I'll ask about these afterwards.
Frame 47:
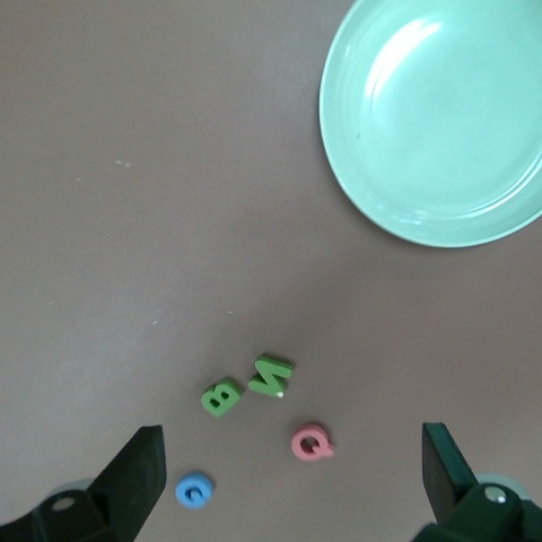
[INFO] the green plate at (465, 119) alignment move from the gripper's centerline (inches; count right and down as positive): [+5, -6]
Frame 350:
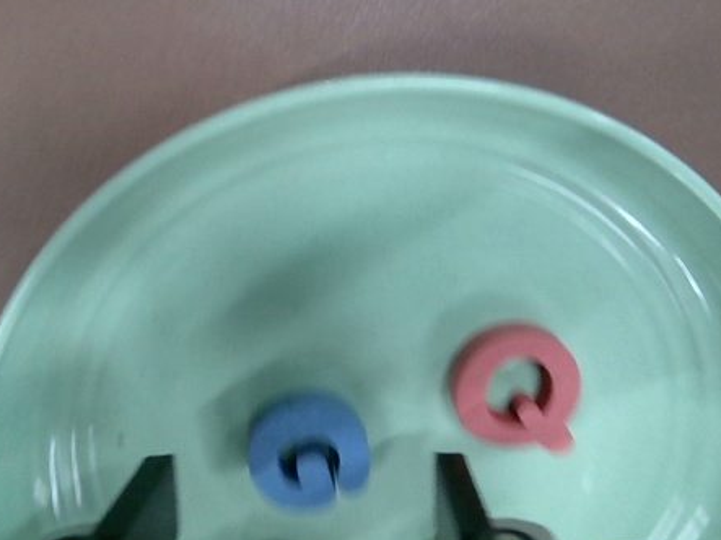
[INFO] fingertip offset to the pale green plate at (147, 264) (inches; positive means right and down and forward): [-1, -2, +0]
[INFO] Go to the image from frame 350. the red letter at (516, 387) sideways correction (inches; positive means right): +2
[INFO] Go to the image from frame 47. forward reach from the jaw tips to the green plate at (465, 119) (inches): 7
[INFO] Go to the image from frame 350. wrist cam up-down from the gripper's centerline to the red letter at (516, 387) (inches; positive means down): -1
